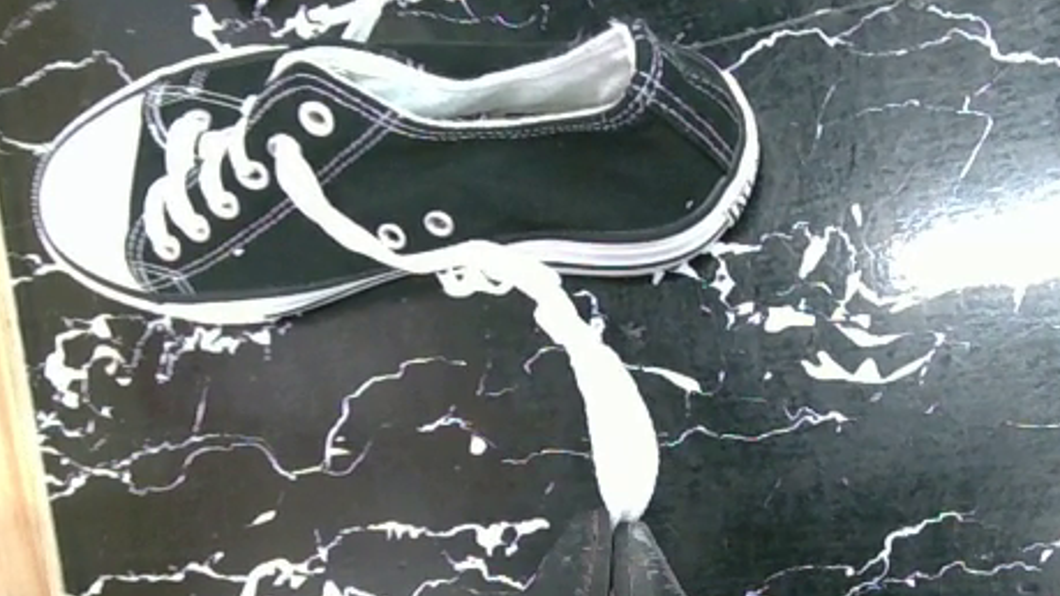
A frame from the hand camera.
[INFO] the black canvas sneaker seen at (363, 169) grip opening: 6.3 centimetres
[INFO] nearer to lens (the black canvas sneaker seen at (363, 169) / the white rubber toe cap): the black canvas sneaker
